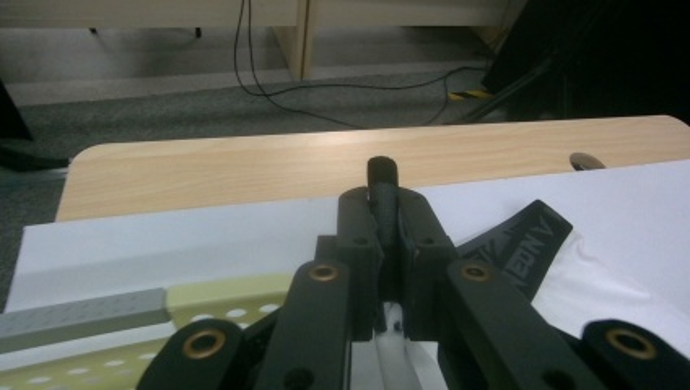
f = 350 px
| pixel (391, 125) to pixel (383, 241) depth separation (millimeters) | 1336 |
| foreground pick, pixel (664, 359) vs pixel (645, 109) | pixel (664, 359) |
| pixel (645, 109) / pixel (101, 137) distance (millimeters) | 1773 |
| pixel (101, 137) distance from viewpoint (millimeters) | 1132 |
